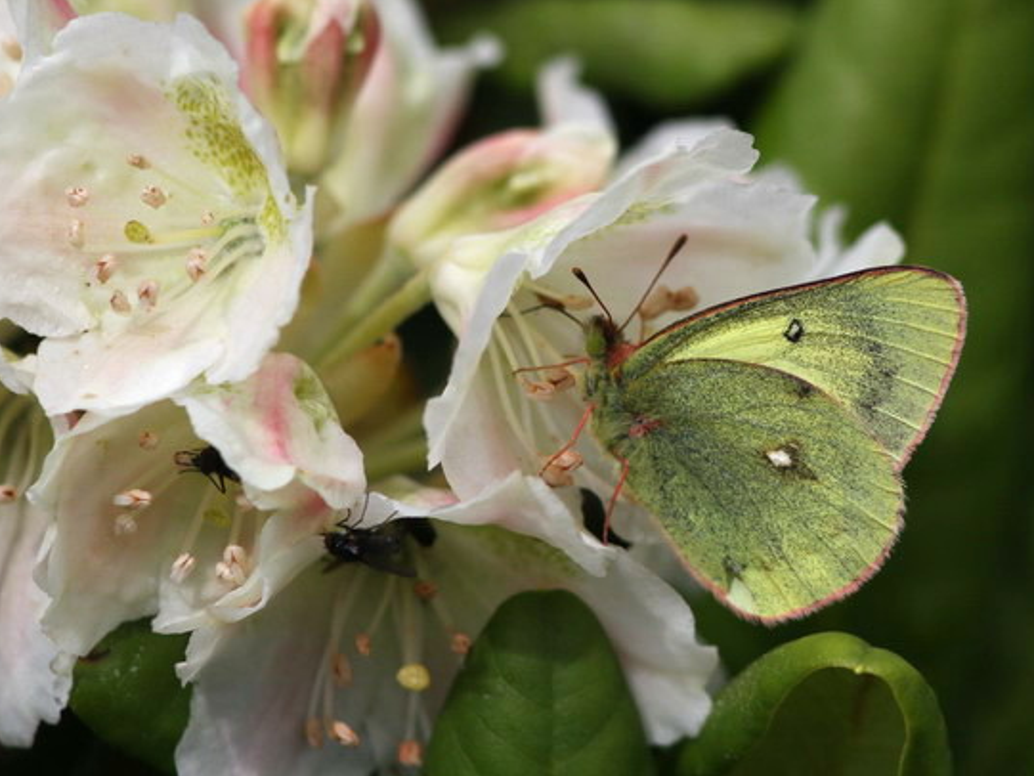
Input: Q: distance between point (734, 232) and the green leaf at pixel (941, 171) (inches)? Return JSON.
Output: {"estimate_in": 1.9}
Input: camera to the white flower at pixel (620, 264) distance pls
Answer in inches. Return JSON.
Output: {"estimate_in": 7.2}
Input: What is the depth value of the green leaf at pixel (941, 171) (inches)? Return JSON.
Output: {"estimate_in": 8.7}
Input: For point (792, 54) and the small fly on flower at pixel (377, 543), which is farther from the camera? Return JSON.
Output: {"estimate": "point (792, 54)"}
Input: dist the white flower at pixel (620, 264) to the small fly on flower at pixel (377, 543) (inches)? Return JSON.
Output: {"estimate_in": 1.1}
